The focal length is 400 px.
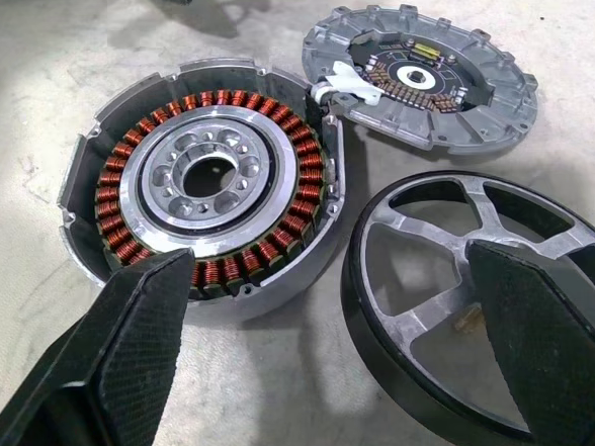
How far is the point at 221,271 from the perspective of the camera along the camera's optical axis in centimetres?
11.2

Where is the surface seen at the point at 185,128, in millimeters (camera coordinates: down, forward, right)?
(-31, 131, -37)

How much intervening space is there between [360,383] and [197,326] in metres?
0.052

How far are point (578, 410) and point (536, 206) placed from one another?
0.079 m

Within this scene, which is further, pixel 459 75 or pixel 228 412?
pixel 459 75

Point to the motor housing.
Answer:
(205,189)

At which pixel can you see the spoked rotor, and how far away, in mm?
(431, 311), 103 mm

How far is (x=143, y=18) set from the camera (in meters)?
0.198

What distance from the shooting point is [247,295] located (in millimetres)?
102

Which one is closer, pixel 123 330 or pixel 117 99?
pixel 123 330

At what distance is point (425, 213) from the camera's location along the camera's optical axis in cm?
14.1

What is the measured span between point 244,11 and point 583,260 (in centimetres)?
18.0

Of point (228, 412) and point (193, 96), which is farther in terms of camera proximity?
point (193, 96)

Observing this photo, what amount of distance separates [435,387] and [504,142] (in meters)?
0.087

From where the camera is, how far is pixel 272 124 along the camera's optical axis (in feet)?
0.433

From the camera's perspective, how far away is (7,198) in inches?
5.94

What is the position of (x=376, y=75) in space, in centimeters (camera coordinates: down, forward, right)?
(-5.6, 15.0, 3.0)

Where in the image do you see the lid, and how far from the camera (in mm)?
(423, 74), 154 mm

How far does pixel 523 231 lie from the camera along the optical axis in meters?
0.132

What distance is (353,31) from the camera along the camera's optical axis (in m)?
0.161
